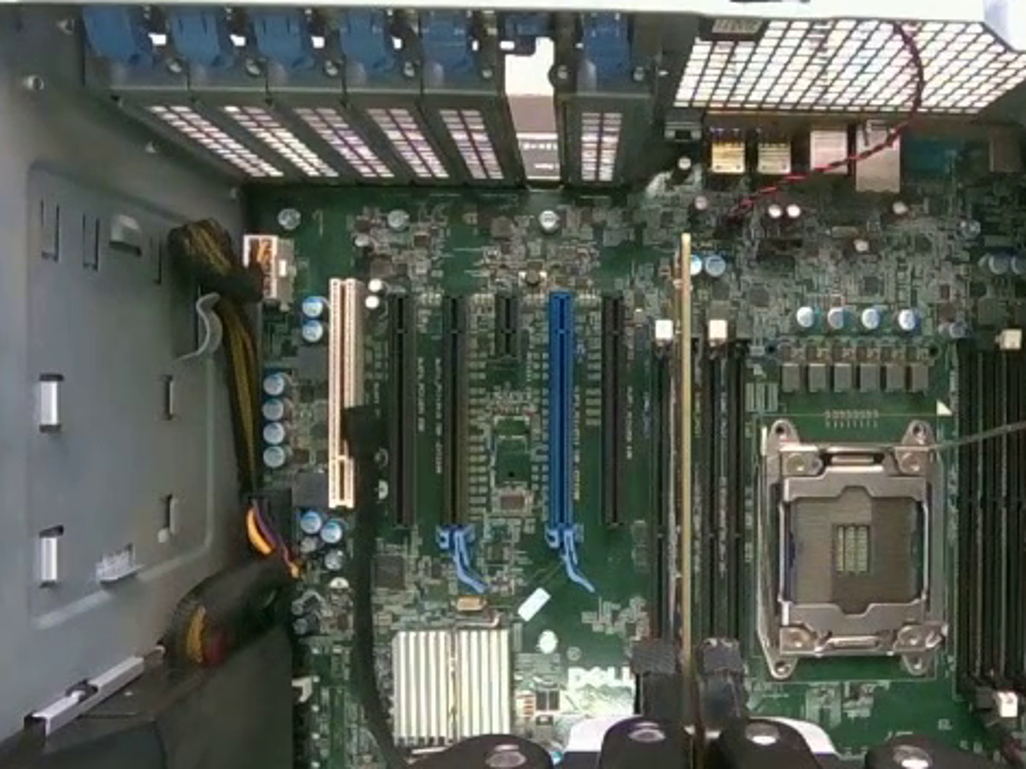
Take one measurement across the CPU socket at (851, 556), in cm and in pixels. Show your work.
Physical size ≈ 8.2 cm
Opposite edges: (851, 445), (851, 654)
Size in the image = 654 − 445 = 209 px
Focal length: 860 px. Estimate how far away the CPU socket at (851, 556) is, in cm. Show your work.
Distance = focal length × physical size / size in the image = 860 × 8.2 / 209 = 33.7 cm
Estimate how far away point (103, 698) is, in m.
0.226
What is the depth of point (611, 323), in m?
0.330
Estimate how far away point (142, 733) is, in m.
0.213
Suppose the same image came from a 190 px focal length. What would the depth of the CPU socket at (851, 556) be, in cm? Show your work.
Distance = focal length × physical size / size in the image = 190 × 8.2 / 209 = 7.5 cm
